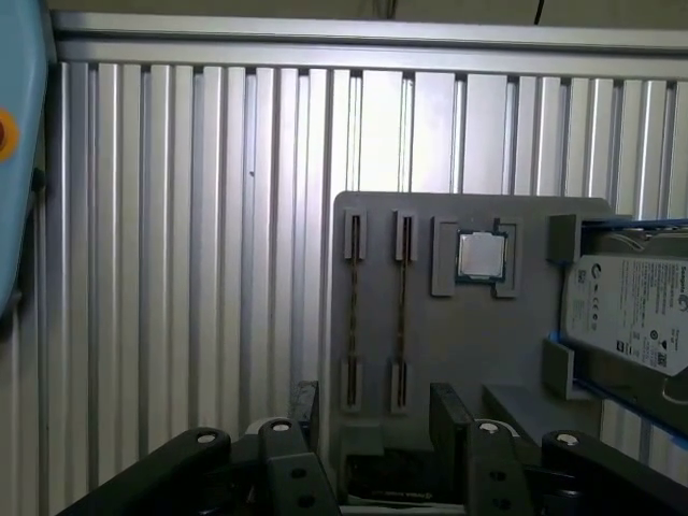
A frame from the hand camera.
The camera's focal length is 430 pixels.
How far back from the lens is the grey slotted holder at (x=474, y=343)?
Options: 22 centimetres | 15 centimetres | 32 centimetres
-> 32 centimetres
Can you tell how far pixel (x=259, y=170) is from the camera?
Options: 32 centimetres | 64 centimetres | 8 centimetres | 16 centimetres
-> 32 centimetres
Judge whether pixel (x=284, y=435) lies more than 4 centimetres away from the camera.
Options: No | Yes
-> Yes
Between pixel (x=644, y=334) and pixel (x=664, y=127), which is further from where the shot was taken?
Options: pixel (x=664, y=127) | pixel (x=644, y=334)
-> pixel (x=664, y=127)
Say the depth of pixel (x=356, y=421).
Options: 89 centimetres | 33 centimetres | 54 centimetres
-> 33 centimetres
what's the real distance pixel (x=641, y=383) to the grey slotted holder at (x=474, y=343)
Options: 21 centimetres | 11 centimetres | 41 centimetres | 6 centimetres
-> 11 centimetres
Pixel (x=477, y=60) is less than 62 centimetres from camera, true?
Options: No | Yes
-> Yes
